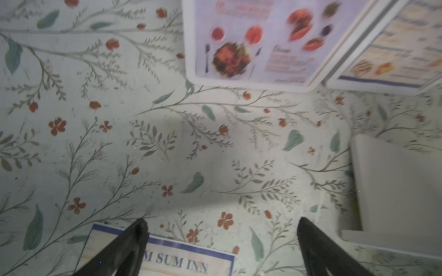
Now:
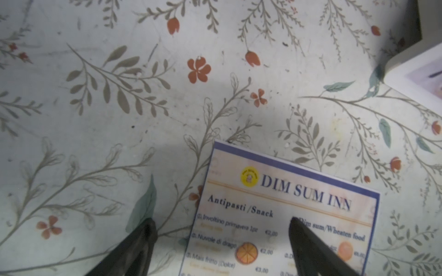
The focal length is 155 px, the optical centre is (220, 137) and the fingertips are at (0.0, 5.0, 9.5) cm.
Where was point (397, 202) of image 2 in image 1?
[234, 153]
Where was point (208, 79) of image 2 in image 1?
[65, 129]
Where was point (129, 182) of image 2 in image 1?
[20, 215]
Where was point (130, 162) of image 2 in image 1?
[18, 201]
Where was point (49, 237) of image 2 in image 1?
out of view
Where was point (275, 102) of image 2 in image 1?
[118, 124]
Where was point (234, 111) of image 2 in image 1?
[89, 141]
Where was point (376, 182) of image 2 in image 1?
[212, 147]
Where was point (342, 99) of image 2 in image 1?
[168, 104]
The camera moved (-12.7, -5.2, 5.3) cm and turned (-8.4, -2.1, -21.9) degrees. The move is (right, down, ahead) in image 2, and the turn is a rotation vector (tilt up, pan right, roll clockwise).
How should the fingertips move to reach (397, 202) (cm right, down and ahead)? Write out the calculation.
In image 1: (234, 153)
Lens distortion: small
Corrected for the turn = (234, 153) rotated by (8.4, 2.1, 21.9) degrees = (237, 136)
Shift in x = 237 − 397 = -160 px
Pixels from centre = 237 − 220 = 17 px
Depth = (focal length × move right − pixels from centre × move ahead) ÷ shift = (155 × (-12.7) − 17 × 5.3) ÷ (-160) = (-1968.5 − 90.1) ÷ (-160) = -2058.6 ÷ (-160) = 12.9 cm
Right of the camera ≈ 14.8 cm
Down from the camera ≈ 5.1 cm
From the fingertips = (right, down, depth) − fingertips = (14.8, 5.1, 12.9) − (0.0, 5.0, 9.5) = (14.8, 0.1, 3.4) cm
Would closing now pinch that exact spot? no
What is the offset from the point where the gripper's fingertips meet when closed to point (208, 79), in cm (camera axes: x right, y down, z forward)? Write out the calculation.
In image 1: (65, 129)
Lens distortion: small
Corrected for the turn = (65, 129) rotated by (8.4, 2.1, 21.9) degrees = (88, 50)
Shift in x = 88 − 208 = -120 px
Pixels from centre = 88 − 220 = -132 px
Depth = (focal length × move right − pixels from centre × move ahead) ÷ shift = (155 × (-12.7) − (-132) × 5.3) ÷ (-120) = (-1968.5 − (-699.6)) ÷ (-120) = -1268.9 ÷ (-120) = 10.6 cm
Right of the camera ≈ -0.9 cm
Down from the camera ≈ -3.7 cm
From the fingertips = (right, down, depth) − fingertips = (-0.9, -3.7, 10.6) − (0.0, 5.0, 9.5) = (-0.9, -8.7, 1.1) cm
Would closing now pinch that exact spot? no
